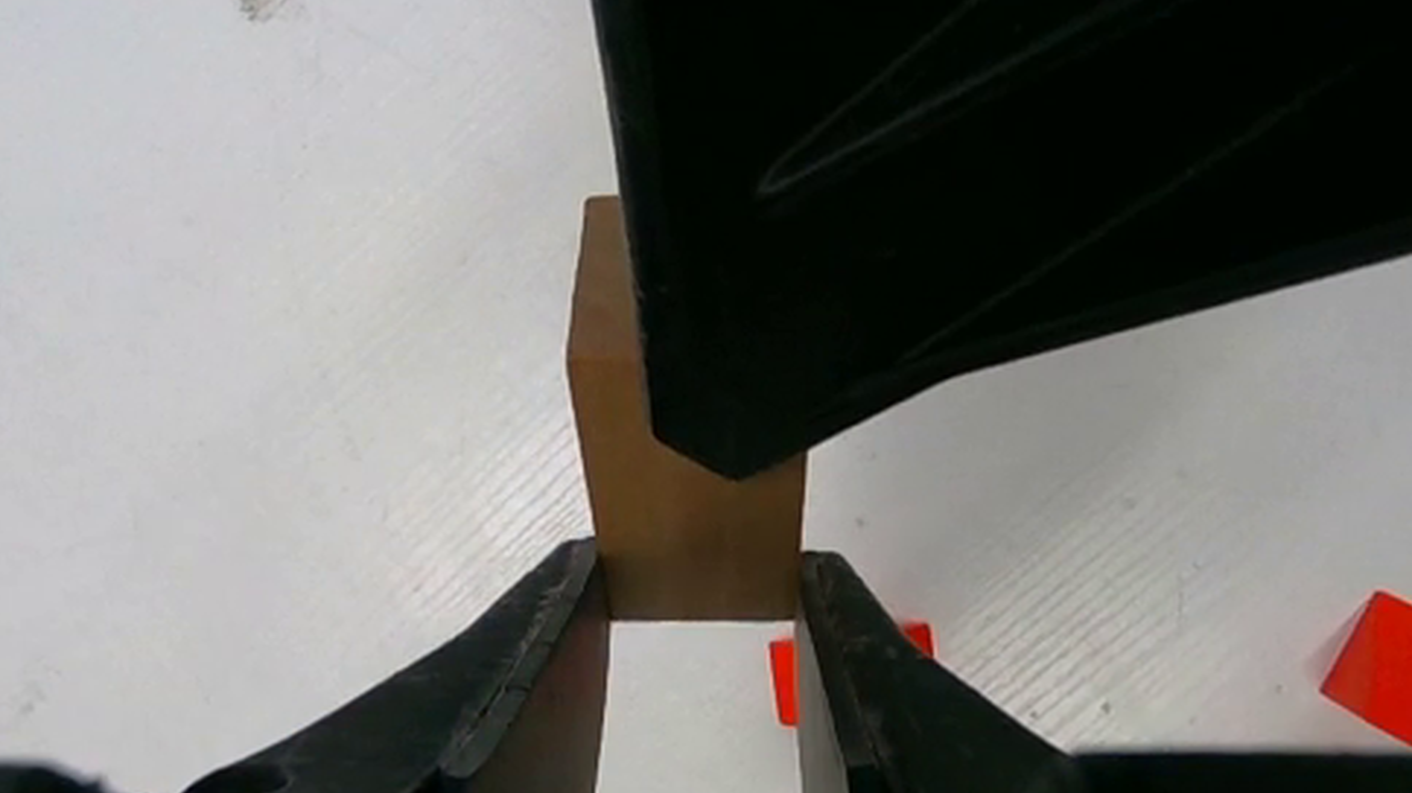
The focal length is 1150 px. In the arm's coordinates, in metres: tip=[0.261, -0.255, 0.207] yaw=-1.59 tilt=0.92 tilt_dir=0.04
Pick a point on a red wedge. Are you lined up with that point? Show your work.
Red wedge: at (1390, 669)
Spot straight below the gripper: (705, 572)
Gap right in the picture: about 0.167 m
Gap up in the picture: about -0.038 m
Picture right, in the arm's axes = (cos(yaw), sin(yaw)) = (cos(-1.59), sin(-1.59)) = (-0.019, -1.000)
Picture up, in the arm's axes = (-sin(yaw), cos(yaw)) = (1.000, -0.019)
Move = gap right * picture right + gap up * picture up = 0.167 * (-0.019, -1.000) + (-0.038) * (1.000, -0.019) = (-0.041, -0.166) m
Target = tip + move = (0.261, -0.255) + (-0.041, -0.166) = (0.220, -0.421) m
Distance to move = sqrt((-0.041)^2 + (-0.166)^2) = 0.171 m
Lined up (within 0.02 m)? 0.171 >= 0.02, so no
